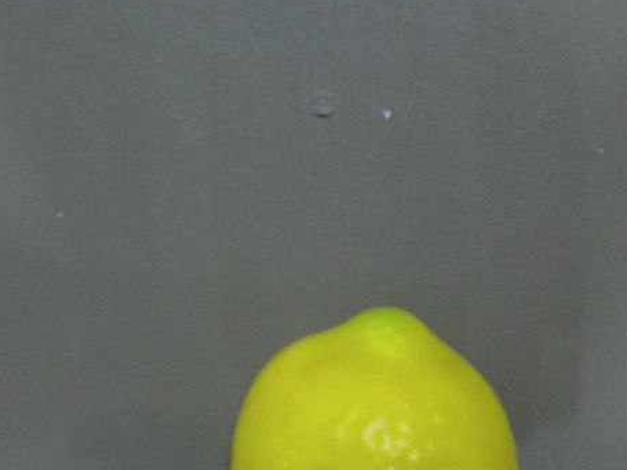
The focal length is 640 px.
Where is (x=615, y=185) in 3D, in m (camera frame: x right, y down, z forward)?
(0.077, -0.013, 0.163)

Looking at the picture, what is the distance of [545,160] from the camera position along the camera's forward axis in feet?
0.53

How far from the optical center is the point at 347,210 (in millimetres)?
163

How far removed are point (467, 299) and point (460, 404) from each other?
0.05 metres

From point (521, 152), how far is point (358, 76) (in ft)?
0.15

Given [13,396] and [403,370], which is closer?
[403,370]

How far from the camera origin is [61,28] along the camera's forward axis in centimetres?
15.8

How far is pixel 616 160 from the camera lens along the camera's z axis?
16.3 cm

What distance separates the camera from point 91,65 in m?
0.16

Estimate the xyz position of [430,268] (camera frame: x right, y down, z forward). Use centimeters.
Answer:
(3.0, 0.9, 16.5)

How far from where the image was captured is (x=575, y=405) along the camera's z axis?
170 mm

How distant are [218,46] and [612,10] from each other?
98 millimetres

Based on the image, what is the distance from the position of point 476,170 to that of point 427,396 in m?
0.07

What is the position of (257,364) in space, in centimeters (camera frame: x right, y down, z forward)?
(-1.5, 3.4, 16.8)

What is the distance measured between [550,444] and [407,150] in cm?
8.8

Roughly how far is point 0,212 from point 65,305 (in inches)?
1.13

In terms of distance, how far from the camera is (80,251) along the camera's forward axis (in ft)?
0.54

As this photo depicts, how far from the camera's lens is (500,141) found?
0.16 metres

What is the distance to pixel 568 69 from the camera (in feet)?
0.53

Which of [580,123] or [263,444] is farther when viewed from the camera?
[580,123]

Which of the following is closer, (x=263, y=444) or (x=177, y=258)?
(x=263, y=444)
